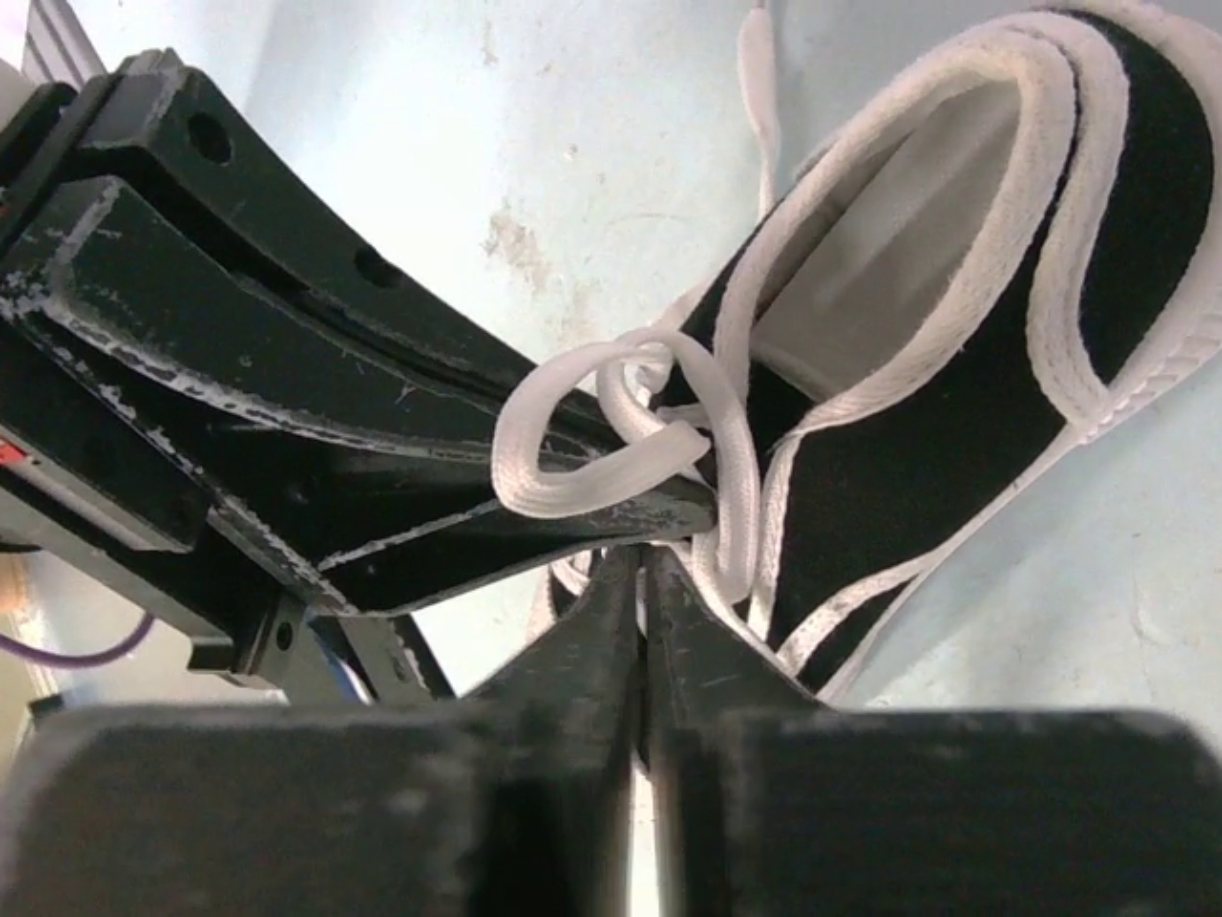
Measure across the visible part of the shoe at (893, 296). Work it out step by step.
Real span ~ 6.8 cm
Edges: (795, 186), (1047, 468)
Span in pixels = sqrt((1047 - 795)**2 + (468 - 186)**2) = 378 px
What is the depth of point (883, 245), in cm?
17.4
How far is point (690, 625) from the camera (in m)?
0.101
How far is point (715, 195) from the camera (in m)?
0.238
